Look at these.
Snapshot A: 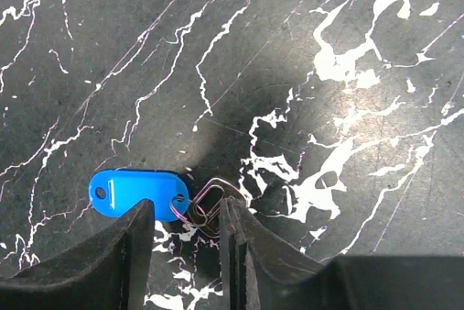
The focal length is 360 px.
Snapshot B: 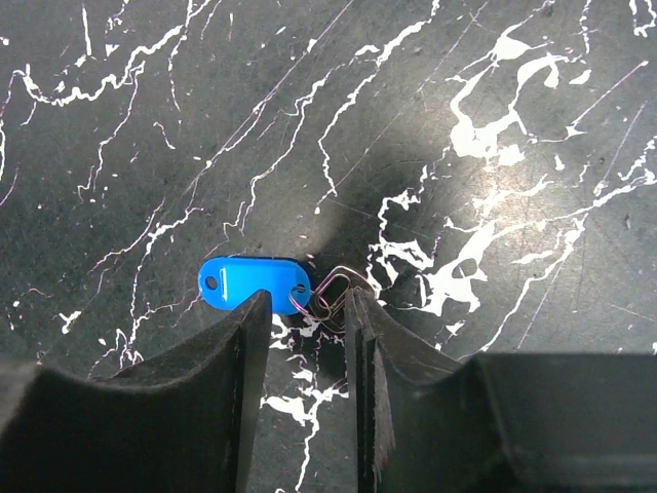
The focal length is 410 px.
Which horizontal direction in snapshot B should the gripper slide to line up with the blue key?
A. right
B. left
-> B
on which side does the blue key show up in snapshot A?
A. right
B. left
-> B
